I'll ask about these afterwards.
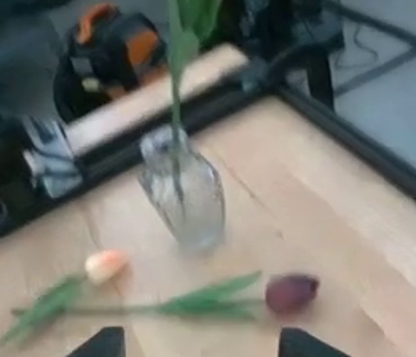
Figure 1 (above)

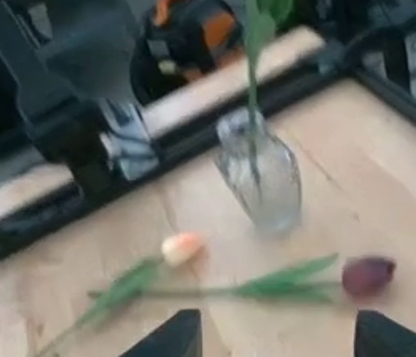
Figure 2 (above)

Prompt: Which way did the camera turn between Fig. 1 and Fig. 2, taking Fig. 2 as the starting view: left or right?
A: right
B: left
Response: A

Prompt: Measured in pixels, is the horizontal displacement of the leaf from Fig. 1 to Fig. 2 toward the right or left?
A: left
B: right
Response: B

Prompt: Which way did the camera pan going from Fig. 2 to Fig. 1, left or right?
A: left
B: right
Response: B

